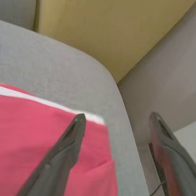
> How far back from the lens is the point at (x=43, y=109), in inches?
8.6 inches
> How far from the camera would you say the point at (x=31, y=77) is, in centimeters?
24.0 centimeters
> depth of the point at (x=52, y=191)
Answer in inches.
2.5 inches
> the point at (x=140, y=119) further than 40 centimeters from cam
yes
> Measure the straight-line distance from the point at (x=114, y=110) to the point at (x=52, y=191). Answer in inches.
9.7 inches
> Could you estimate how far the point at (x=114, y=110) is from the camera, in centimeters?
30.5 centimeters
